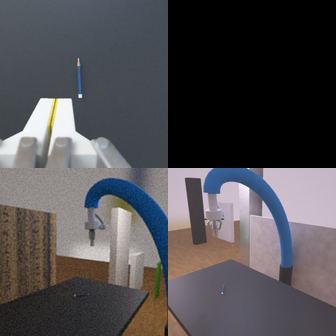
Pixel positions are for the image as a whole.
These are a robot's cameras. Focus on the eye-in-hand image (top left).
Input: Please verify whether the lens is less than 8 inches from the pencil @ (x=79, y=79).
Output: Nope
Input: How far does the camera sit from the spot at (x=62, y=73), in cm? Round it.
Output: 39 centimetres
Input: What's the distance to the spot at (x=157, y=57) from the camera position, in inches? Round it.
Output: 16 inches
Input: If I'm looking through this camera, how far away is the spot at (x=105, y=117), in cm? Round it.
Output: 43 centimetres
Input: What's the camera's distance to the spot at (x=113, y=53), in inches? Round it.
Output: 15 inches
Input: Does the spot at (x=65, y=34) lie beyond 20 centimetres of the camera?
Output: Yep
